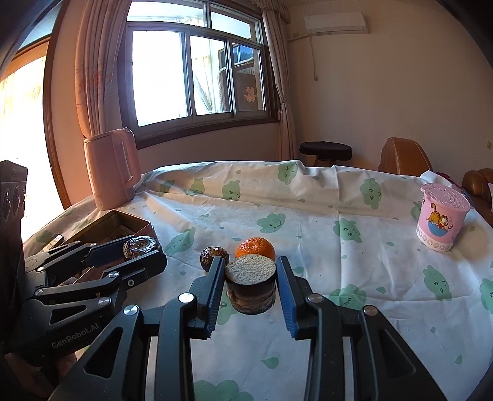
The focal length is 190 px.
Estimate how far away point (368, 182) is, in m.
0.311
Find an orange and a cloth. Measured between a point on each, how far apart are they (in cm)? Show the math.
Orange: pixel (255, 245), depth ≈ 20.9 cm
Cloth: pixel (343, 226), depth ≈ 27.5 cm
Offset in the image plane ≈ 14.3 cm
Depth offset = 27.5 - 20.9 = 6.6 cm
Distance = √(offset in the image plane² + depth offset²) = √(14.3² + 6.6²) = 15.7 cm
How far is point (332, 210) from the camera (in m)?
0.321
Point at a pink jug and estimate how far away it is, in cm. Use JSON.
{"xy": [113, 166], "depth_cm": 40.6}
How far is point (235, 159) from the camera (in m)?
1.803
